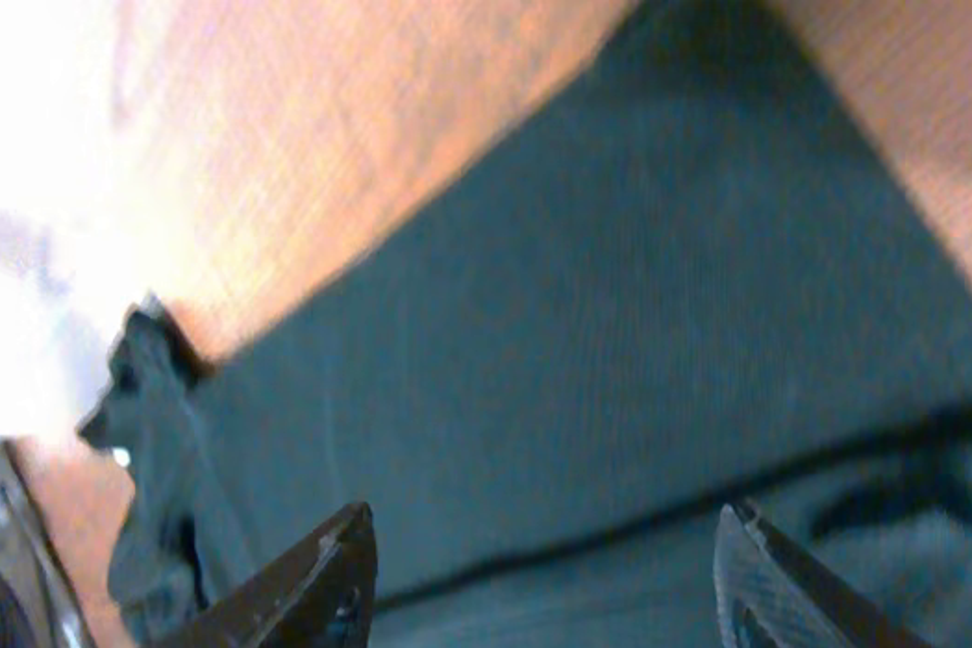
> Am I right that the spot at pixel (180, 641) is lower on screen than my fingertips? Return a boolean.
true
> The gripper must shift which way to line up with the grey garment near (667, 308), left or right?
right
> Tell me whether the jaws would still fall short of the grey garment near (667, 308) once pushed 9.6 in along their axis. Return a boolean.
false
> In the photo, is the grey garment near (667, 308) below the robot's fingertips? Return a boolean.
false
